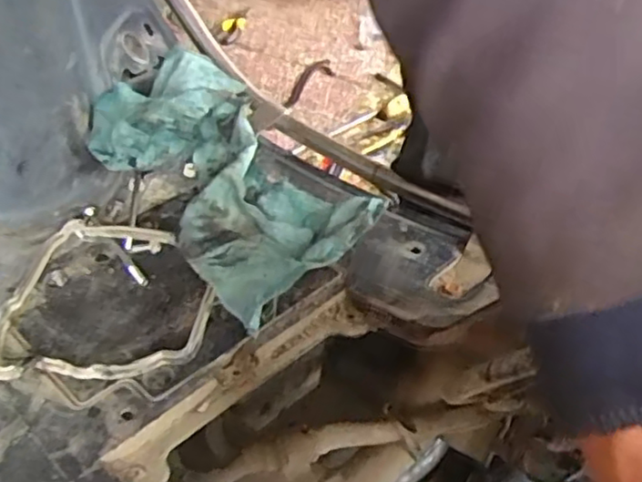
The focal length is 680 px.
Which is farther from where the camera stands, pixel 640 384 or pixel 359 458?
pixel 359 458

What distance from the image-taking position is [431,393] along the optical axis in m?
0.459

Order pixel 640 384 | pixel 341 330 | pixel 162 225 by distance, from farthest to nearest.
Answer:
1. pixel 162 225
2. pixel 341 330
3. pixel 640 384

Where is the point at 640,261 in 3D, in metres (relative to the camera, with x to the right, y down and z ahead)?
(0.088, 0.006, 0.193)

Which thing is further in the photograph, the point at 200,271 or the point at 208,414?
the point at 200,271

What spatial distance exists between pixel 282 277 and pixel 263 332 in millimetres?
38

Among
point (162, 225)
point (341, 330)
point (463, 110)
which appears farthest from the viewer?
point (162, 225)

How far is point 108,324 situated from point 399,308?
0.193m

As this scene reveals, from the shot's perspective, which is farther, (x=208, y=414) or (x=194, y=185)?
(x=194, y=185)

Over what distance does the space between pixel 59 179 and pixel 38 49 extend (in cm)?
9.7

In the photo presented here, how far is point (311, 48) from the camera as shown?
140.2 centimetres

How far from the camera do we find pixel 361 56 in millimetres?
1373

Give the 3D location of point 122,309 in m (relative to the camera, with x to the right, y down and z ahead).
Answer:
(-0.136, 0.047, 0.454)

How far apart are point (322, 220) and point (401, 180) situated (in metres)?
0.080

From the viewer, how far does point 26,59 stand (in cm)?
48.8

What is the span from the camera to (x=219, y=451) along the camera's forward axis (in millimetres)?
458

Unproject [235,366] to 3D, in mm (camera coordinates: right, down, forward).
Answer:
(-54, 79, 417)

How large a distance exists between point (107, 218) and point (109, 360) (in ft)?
0.506

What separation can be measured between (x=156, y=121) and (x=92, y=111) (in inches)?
2.49

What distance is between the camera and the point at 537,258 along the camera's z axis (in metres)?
0.204

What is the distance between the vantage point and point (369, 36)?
4.671ft

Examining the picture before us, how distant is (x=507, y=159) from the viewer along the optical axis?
0.206 metres

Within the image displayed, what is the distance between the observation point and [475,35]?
207mm
